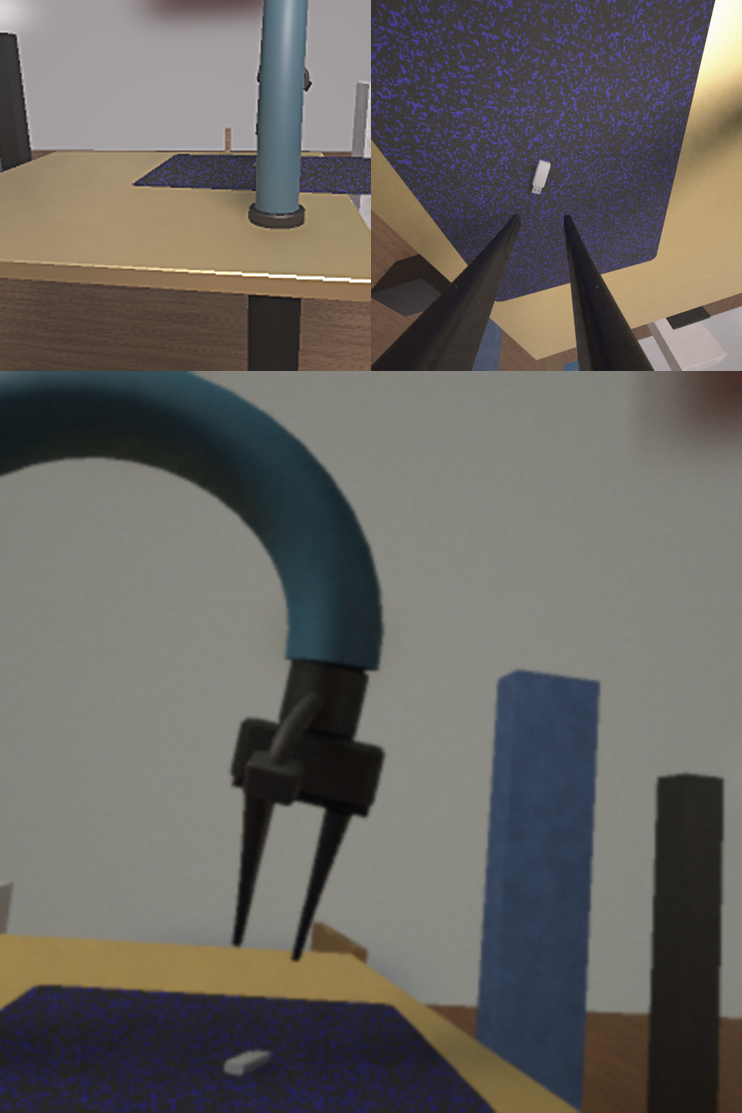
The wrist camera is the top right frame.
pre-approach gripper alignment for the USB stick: Left: 0.7cm, then up: 2.3cm.
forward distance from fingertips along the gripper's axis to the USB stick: 6.9cm.
